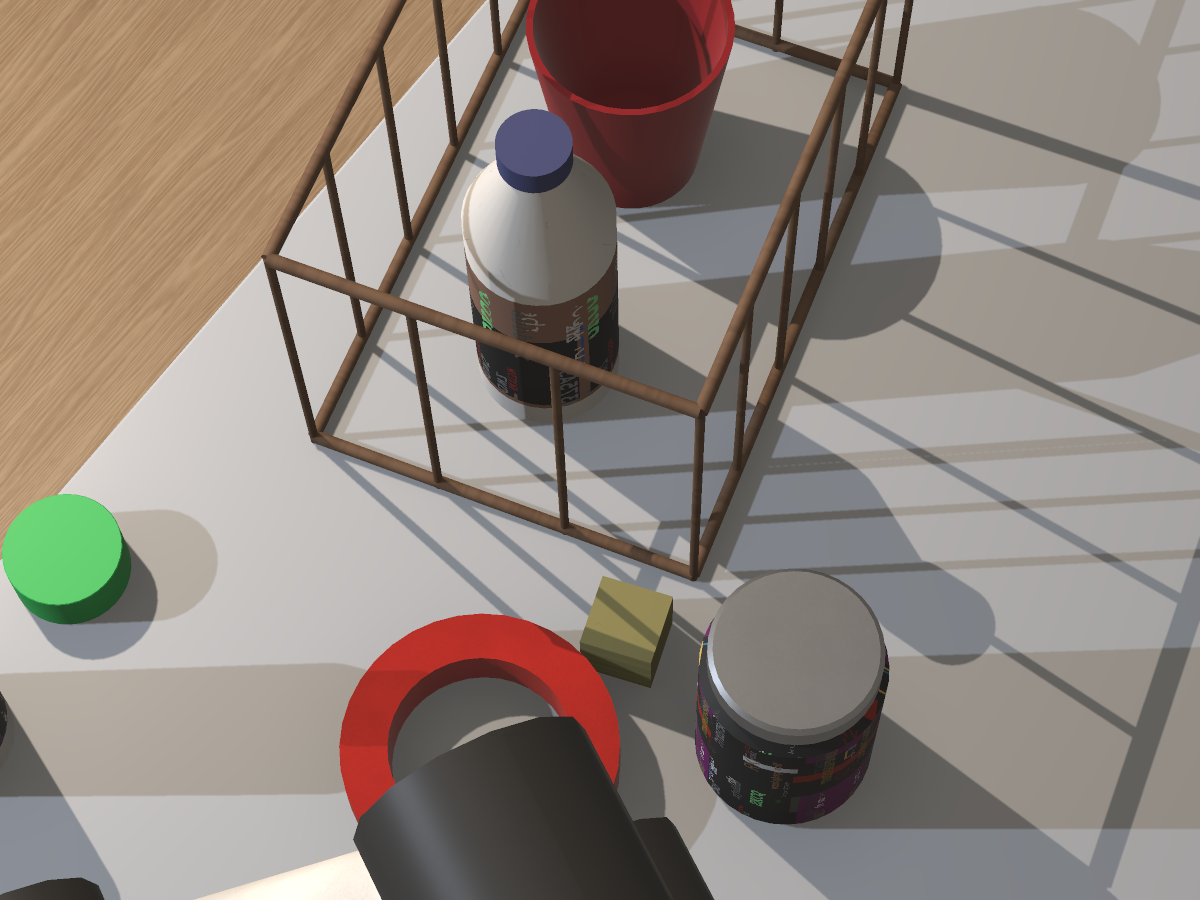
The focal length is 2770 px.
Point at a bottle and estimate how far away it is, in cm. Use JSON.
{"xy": [542, 265], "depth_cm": 109.8}
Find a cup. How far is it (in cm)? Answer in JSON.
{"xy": [633, 75], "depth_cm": 127.8}
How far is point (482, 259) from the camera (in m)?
1.107
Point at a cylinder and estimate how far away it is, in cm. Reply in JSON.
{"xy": [66, 559], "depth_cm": 117.5}
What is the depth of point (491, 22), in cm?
127.2
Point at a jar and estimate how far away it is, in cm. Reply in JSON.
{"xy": [789, 695], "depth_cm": 104.9}
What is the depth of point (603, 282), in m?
1.131
